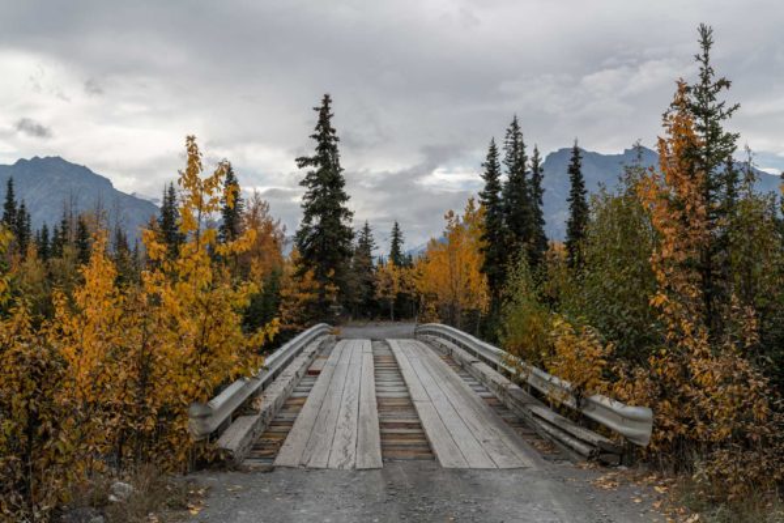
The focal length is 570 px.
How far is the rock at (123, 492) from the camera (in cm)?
479.3
